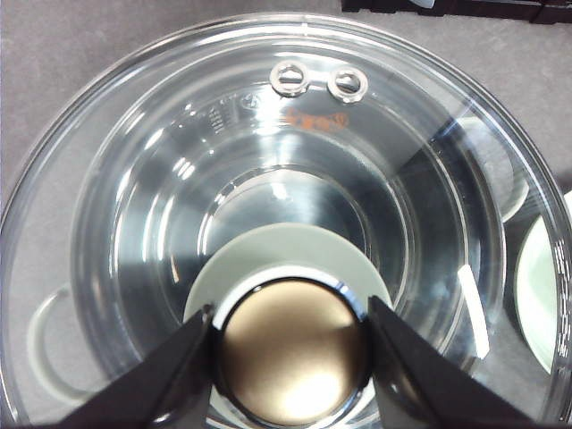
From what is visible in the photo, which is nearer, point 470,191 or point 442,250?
point 470,191

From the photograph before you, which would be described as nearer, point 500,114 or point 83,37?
point 500,114

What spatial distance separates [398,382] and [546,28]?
442 millimetres

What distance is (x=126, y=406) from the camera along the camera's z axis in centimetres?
7.7

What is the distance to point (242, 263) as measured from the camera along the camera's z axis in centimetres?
13.0

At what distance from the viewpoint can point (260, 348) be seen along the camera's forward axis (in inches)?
4.29

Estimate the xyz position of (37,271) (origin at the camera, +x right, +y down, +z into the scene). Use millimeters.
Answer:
(-207, 46, 325)

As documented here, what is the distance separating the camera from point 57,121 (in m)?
0.163

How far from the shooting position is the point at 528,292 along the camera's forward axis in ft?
1.259

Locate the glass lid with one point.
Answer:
(286, 179)

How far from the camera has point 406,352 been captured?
9.3 cm

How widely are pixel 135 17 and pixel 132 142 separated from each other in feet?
0.773

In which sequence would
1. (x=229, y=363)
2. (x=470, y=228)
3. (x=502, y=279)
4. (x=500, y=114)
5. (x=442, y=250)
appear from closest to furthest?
(x=229, y=363)
(x=500, y=114)
(x=502, y=279)
(x=470, y=228)
(x=442, y=250)

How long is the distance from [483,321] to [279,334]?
0.510 feet

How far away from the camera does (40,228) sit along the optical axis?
1.041 feet

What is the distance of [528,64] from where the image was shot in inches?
15.65

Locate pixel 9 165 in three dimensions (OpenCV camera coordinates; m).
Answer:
(-0.248, -0.042, 0.351)

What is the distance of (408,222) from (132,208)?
189 millimetres
